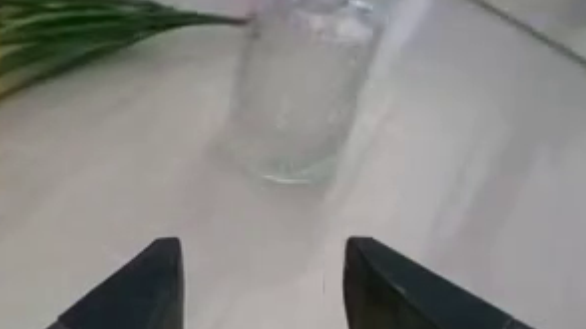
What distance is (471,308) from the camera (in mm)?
82

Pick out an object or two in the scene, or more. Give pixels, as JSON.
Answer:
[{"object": "clear glass vase", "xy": [301, 82]}]

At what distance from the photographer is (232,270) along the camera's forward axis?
27.9 cm

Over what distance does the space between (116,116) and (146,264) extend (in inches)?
10.52

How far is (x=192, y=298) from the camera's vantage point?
0.861ft

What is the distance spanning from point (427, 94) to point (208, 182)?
7.07 inches

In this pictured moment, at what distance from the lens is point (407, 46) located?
48.3 cm

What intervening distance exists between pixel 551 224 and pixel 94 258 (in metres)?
0.233

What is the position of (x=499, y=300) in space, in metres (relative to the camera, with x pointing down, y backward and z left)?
(0.060, -0.302, -0.090)

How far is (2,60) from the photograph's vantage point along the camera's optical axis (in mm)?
328

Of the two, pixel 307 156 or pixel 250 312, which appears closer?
pixel 250 312

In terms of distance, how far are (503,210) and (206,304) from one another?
174mm

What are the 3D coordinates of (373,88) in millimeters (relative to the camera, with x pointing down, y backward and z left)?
(-49, -426, -50)

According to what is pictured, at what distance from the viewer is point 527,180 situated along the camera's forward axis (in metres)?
0.380

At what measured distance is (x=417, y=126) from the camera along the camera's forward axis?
0.402 m

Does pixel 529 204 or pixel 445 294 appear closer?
pixel 445 294

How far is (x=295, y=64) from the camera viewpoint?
292 mm

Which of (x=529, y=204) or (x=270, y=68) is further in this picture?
(x=529, y=204)
